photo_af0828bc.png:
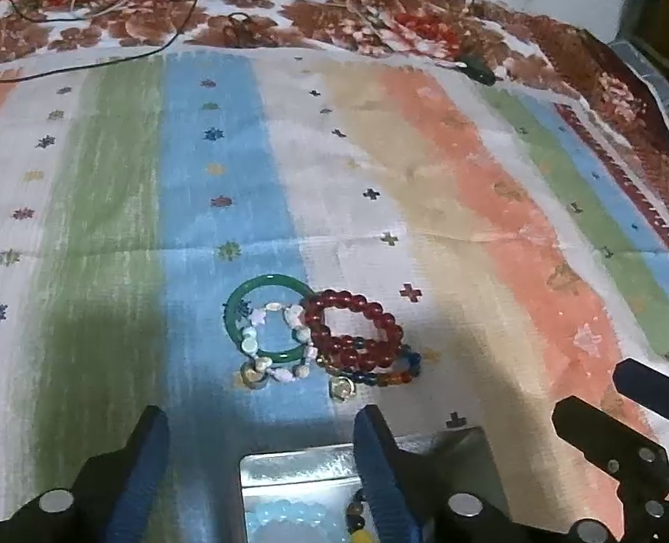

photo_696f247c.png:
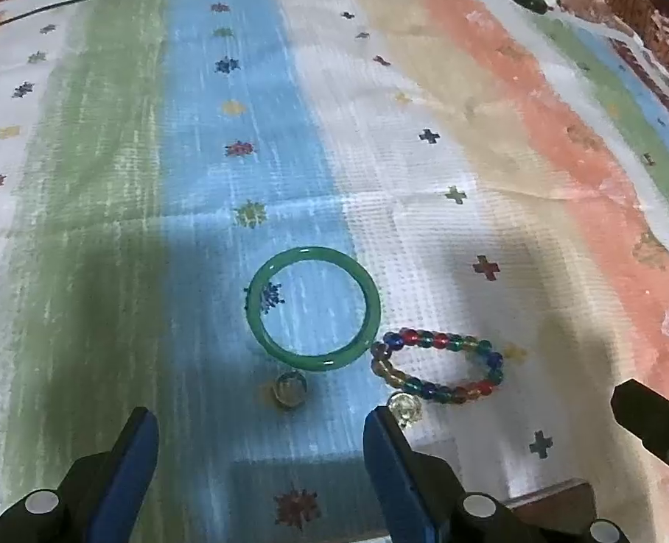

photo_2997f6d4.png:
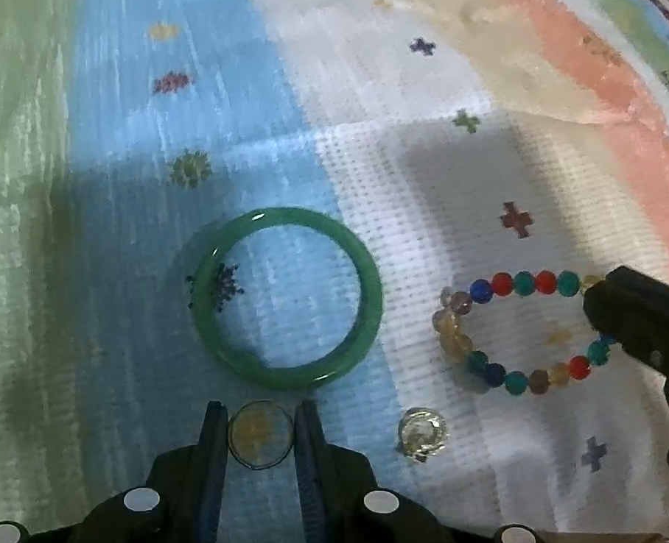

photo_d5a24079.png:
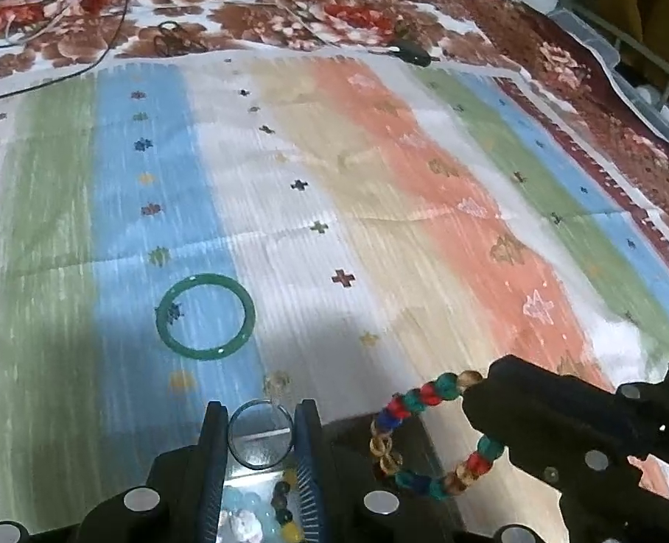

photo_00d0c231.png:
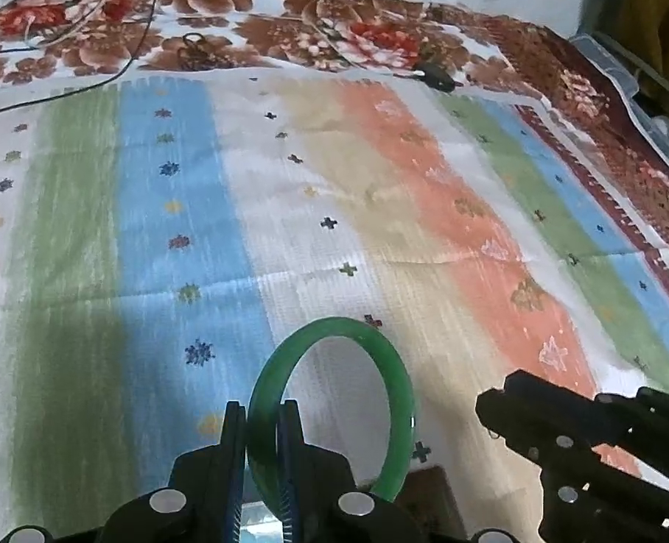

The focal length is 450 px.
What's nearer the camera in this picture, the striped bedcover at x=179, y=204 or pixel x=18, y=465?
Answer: Pixel x=18, y=465
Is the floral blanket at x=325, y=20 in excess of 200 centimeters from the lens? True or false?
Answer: False
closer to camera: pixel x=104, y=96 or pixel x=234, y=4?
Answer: Pixel x=104, y=96
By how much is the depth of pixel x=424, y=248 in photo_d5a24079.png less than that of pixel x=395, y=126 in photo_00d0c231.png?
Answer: 20 centimeters
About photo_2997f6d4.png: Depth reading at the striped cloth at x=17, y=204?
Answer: 17 centimeters
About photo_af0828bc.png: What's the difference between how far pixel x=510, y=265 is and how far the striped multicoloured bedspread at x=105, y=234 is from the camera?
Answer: 8 centimeters
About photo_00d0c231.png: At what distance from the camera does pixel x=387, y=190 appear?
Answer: 51 centimeters
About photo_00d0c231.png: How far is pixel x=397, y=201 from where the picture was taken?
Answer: 50 centimeters
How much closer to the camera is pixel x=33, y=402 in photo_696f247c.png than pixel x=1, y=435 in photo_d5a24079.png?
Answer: 3 centimeters
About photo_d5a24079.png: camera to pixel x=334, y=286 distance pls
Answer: 36 centimeters
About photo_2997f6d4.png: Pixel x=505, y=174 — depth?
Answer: 21 centimeters
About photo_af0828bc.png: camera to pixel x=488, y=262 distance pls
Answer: 42 centimeters
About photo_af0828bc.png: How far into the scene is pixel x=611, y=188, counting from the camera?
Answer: 64 centimeters
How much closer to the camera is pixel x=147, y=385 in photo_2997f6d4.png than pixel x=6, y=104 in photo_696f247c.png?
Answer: 15 centimeters
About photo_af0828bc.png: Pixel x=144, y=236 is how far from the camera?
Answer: 35 centimeters
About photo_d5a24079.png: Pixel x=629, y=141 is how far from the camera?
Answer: 81 centimeters
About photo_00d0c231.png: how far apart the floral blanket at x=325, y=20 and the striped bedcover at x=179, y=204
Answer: 57 centimeters
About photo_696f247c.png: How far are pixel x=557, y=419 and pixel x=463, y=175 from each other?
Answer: 18 centimeters
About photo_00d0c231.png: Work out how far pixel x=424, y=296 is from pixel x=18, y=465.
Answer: 36 centimeters
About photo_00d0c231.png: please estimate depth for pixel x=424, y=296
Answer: 41 centimeters
